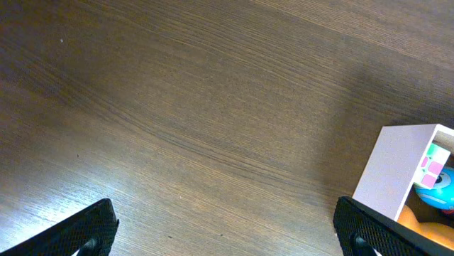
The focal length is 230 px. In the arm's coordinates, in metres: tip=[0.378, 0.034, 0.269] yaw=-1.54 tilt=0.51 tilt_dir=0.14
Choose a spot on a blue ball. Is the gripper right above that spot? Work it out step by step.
Blue ball: pixel (437, 196)
Going straight down, the gripper lands at: (237, 158)
Error right in the picture: about 0.270 m
Error up in the picture: about -0.043 m
Picture right, in the arm's axes = (cos(yaw), sin(yaw)) = (cos(-1.54), sin(-1.54)) = (0.031, -1.000)
Picture up, in the arm's axes = (-sin(yaw), cos(yaw)) = (1.000, 0.031)
Move = error right * picture right + error up * picture up = 0.270 * (0.031, -1.000) + (-0.043) * (1.000, 0.031) = (-0.035, -0.271) m
New position = tip + move = (0.378, 0.034) + (-0.035, -0.271) = (0.343, -0.237) m
Distance to move = sqrt((-0.035)^2 + (-0.271)^2) = 0.273 m
Lined up (within 0.02 m)? 0.273 >= 0.02, so no
